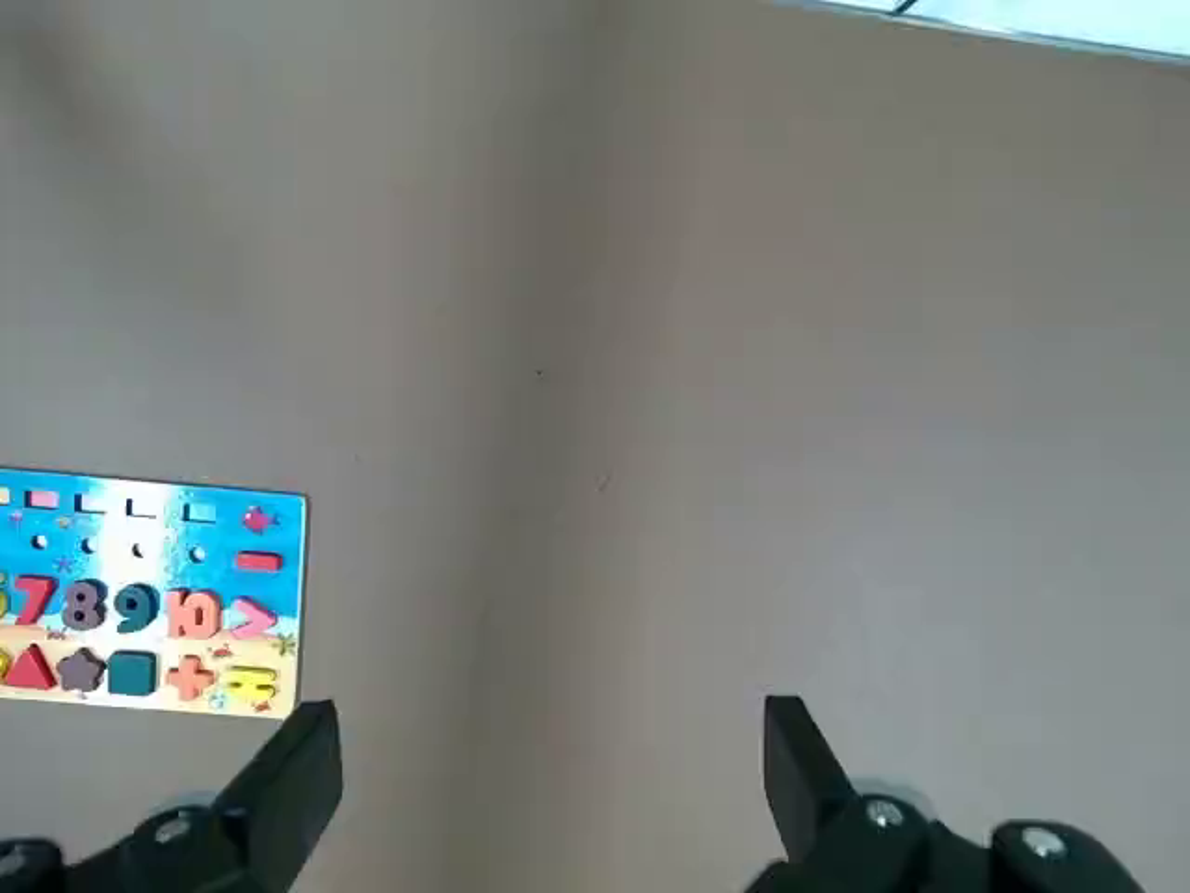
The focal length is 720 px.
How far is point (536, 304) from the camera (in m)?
0.554
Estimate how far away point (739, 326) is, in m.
0.559
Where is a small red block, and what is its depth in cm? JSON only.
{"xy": [30, 670], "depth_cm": 55.7}
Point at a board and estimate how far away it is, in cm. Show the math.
Location: (151, 594)
Edge pixels: (138, 708), (157, 482)
Size in pixels = √((157 − 138)² + (708 − 482)²) = 227 px
True size ≈ 18.0 cm
Depth = focal length × true size ÷ size in pixels = 720 × 18.0 ÷ 227 = 57.1 cm
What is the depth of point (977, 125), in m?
0.554
